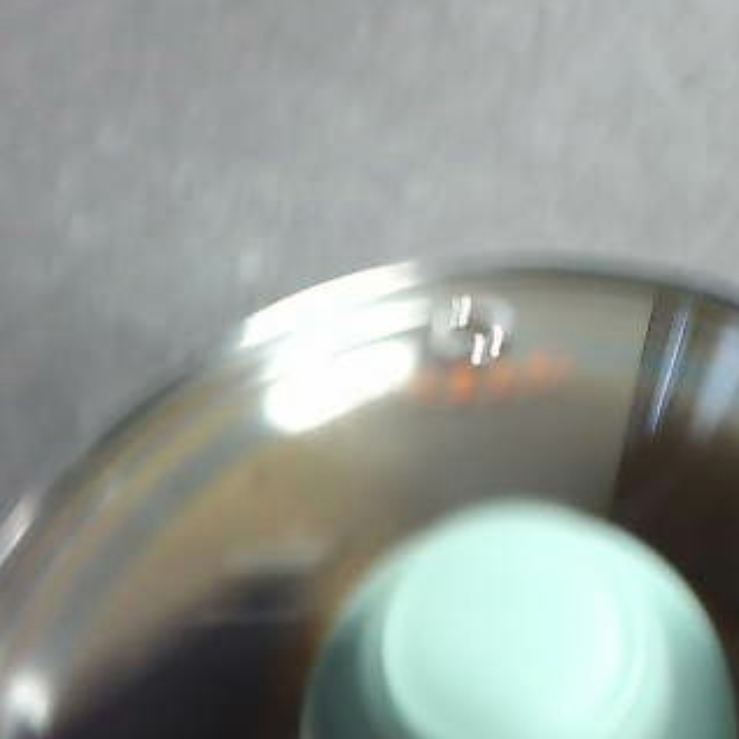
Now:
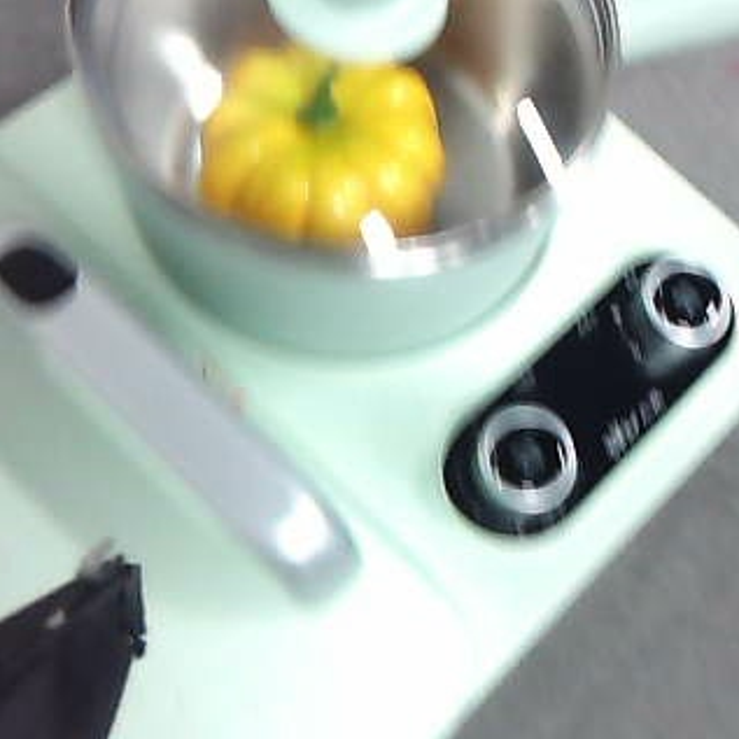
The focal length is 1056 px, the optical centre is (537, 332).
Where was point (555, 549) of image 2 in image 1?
out of view
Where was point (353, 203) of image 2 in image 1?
out of view
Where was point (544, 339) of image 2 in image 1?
out of view
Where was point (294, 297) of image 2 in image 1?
out of view
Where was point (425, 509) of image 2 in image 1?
out of view
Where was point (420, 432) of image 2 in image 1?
out of view
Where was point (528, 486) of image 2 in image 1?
out of view
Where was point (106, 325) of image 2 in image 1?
out of view
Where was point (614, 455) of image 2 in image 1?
out of view
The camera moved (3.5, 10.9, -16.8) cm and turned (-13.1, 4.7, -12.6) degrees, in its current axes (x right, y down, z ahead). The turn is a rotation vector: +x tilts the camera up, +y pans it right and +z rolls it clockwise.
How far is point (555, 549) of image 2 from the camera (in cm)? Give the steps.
In image 1: out of view, so can't triangulate
Depth by eye ~ 35.5 cm
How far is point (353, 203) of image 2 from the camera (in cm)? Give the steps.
In image 1: out of view, so can't triangulate
Depth by eye ~ 32.1 cm
